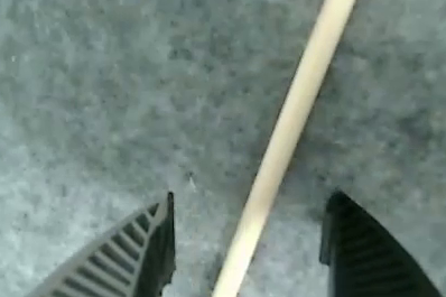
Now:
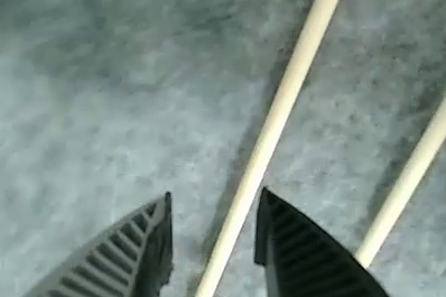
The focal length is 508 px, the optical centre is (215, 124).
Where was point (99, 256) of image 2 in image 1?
on the gripper
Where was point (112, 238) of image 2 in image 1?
on the gripper
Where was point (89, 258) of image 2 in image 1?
on the gripper
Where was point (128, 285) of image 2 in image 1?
on the gripper
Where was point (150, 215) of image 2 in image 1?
on the gripper
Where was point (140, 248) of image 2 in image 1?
on the gripper
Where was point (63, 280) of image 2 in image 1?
on the gripper
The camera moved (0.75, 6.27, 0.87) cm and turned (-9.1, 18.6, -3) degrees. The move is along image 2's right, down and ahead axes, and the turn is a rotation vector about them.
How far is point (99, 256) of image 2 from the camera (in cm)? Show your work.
Match in image 1: it moves with the camera, so can't triangulate
Depth ≈ 9.8 cm
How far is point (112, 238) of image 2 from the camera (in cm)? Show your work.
Match in image 1: it moves with the camera, so can't triangulate
Depth ≈ 10.5 cm
